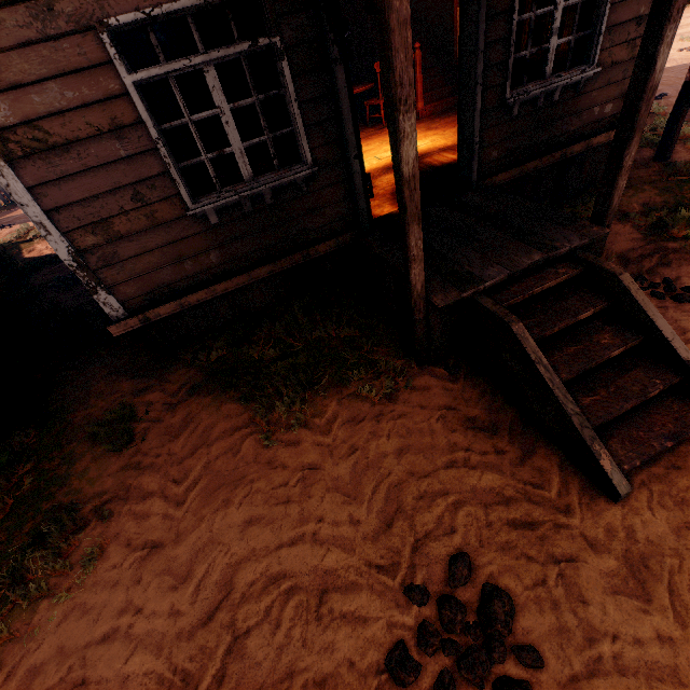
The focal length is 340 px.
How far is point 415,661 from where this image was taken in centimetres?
216

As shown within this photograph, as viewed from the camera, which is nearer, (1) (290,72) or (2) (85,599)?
(2) (85,599)

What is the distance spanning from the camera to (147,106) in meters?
3.09

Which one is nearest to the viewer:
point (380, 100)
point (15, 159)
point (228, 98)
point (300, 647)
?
point (300, 647)

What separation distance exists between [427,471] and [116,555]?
2626 mm

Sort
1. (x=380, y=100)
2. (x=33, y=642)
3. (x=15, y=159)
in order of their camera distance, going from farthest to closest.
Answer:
(x=380, y=100) → (x=15, y=159) → (x=33, y=642)

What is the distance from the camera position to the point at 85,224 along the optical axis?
338 cm

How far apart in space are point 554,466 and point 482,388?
36.1 inches

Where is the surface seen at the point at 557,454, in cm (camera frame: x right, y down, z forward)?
(182, 93, 294)

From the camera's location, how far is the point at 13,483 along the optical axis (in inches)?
140

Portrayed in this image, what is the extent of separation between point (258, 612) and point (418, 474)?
154 centimetres

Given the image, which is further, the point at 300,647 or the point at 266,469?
the point at 266,469

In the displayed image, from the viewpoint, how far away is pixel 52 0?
8.31 feet

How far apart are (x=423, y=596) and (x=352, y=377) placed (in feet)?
6.41

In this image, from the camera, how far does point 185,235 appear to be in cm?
378

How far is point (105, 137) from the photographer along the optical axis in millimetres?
3076

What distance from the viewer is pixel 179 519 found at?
2.92 meters

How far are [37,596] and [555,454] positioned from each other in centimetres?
431

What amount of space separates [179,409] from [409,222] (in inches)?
123

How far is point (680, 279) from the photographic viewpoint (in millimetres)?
4117

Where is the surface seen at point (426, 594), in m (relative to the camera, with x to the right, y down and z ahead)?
(0.56, 1.71, 2.37)

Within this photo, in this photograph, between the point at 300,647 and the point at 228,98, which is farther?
the point at 228,98

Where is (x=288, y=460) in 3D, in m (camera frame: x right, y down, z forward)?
(-0.51, 1.04, 3.11)
